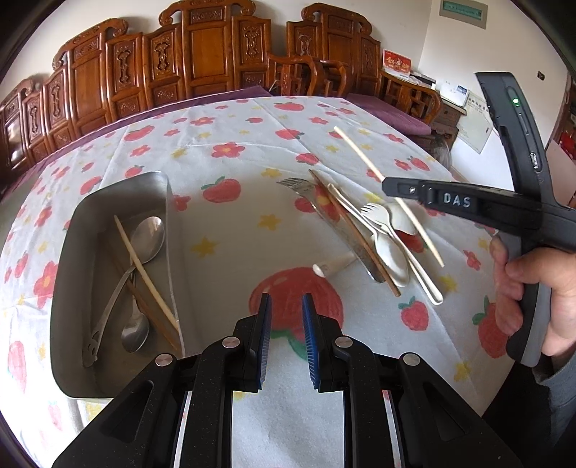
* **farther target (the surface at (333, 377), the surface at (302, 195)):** the surface at (302, 195)
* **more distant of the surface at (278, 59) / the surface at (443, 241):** the surface at (278, 59)
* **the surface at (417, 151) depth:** 0.415 m
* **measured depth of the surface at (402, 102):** 1.051 m
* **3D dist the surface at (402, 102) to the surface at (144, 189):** 1.492 m
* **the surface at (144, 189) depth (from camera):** 0.201 m
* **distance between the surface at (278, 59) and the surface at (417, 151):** 0.841 m
